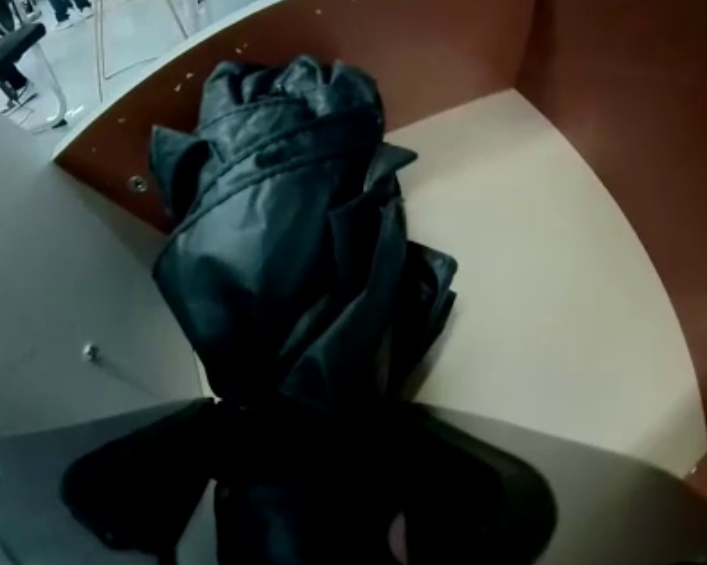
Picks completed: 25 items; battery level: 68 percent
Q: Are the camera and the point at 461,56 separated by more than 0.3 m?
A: No.
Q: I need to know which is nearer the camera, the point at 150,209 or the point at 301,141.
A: It looks like the point at 301,141 is nearer.
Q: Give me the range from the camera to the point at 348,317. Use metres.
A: Around 0.081 m.
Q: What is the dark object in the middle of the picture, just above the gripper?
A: It looks like a folded black umbrella.
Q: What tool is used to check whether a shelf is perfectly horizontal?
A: A spirit level
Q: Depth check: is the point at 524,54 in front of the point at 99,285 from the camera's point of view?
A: No.
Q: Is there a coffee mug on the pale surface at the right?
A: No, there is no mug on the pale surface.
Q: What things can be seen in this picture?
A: A folded umbrella, gripper fingers, brown and pale panels, screws, chair legs
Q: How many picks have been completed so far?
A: 25 items
